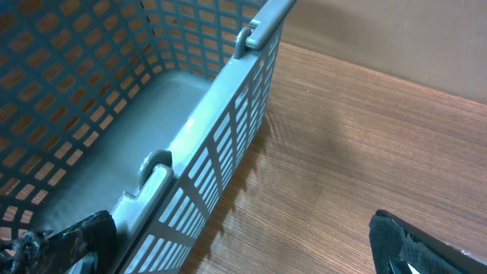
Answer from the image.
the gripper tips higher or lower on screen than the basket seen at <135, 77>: Lower.
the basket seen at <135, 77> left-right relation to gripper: Left.
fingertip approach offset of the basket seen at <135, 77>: 37.7cm.
